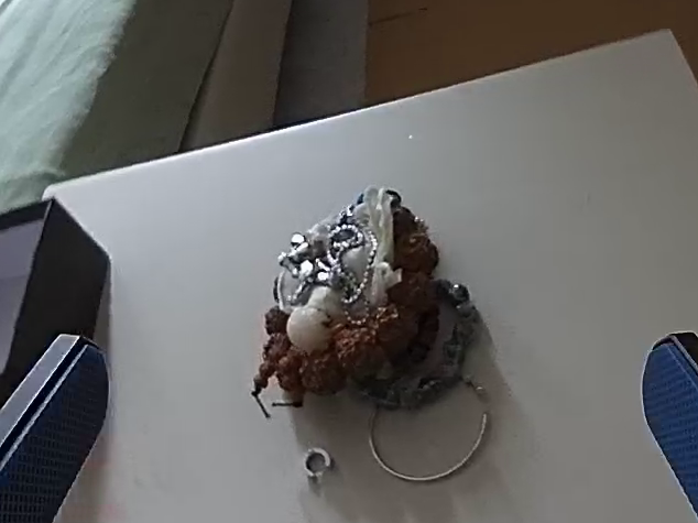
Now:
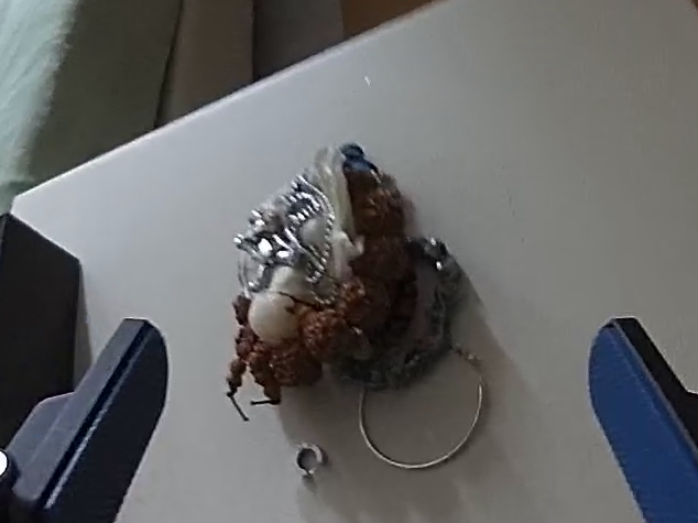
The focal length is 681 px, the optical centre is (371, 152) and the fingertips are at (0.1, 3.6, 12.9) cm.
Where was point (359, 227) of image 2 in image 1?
[398, 261]
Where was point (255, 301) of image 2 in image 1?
[294, 312]
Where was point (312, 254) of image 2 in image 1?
[350, 279]
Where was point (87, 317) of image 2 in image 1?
[110, 309]
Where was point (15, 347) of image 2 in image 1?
[40, 324]
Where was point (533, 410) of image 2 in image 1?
[530, 439]
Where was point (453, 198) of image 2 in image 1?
[475, 250]
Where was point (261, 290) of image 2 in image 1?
[300, 303]
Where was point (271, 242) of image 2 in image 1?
[312, 264]
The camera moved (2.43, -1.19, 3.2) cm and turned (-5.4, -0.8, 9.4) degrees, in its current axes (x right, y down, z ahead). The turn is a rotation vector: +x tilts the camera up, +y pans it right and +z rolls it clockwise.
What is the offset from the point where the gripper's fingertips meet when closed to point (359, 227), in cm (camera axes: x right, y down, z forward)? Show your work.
Match in image 1: (398, 261)
Lens distortion: small
Corrected for the turn = (398, 261) rotated by (5.4, 0.8, -9.4) degrees = (419, 190)
Disparity in x = 419 - 359 = 60 px
Pixels from centre = 419 - 371 = 48 px
Depth = (focal length × move right - pixels from centre × move ahead) / disparity = (681 × 2.43 - 48 × 3.2) / 60 = (1654.83 - 153.6) / 60 = 1501.23 / 60 = 25.0 cm
Right of the camera = (x - centre x) × depth / focal length = (359 - 371) × 25.0 / 681 = -0.4 cm
Down from the camera = (y - centre y) × depth / focal length = (227 - 152) × 25.0 / 681 = 2.8 cm
From the fingertips = (right, down, depth) - fingertips = (-0.4, 2.8, 25.0) - (0.1, 3.6, 12.9) = (-0.5, -0.8, 12.1) cm
Between the fingers? no
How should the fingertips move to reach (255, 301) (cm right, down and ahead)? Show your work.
Match in image 1: (294, 312)
Lens distortion: small
Corrected for the turn = (294, 312) rotated by (5.4, 0.8, -9.4) degrees = (326, 255)
Disparity in x = 326 - 255 = 71 px
Pixels from centre = 326 - 371 = -45 px
Depth = (focal length × move right - pixels from centre × move ahead) / disparity = (681 × 2.43 - (-45) × 3.2) / 71 = (1654.83 - (-144)) / 71 = 1798.83 / 71 = 25.3 cm
Right of the camera ≈ -4.4 cm
Down from the camera ≈ 5.7 cm
From the fingertips = (right, down, depth) - fingertips = (-4.4, 5.7, 25.3) - (0.1, 3.6, 12.9) = (-4.5, 2.1, 12.4) cm
Between the fingers? no
